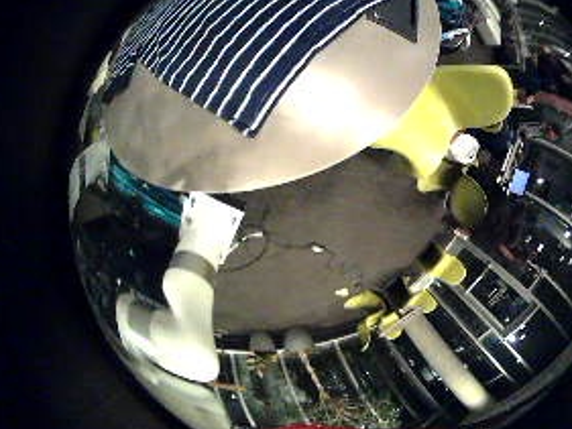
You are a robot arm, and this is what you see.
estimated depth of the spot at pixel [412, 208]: 1.3 m
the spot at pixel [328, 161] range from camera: 0.3 m
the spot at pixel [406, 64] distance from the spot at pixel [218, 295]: 2.4 m
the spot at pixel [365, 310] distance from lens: 2.2 m
